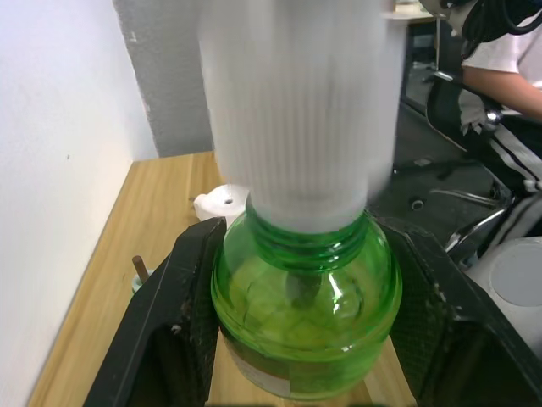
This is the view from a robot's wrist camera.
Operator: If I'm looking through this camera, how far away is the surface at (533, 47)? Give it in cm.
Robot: 80.9 centimetres
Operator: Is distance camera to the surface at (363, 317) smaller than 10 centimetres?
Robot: Yes
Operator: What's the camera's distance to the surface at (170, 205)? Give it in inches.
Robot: 17.0 inches
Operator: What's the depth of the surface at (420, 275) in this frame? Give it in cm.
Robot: 6.5 centimetres
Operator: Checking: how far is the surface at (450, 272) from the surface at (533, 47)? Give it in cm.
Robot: 104.1 centimetres
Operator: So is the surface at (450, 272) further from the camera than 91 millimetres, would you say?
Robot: No
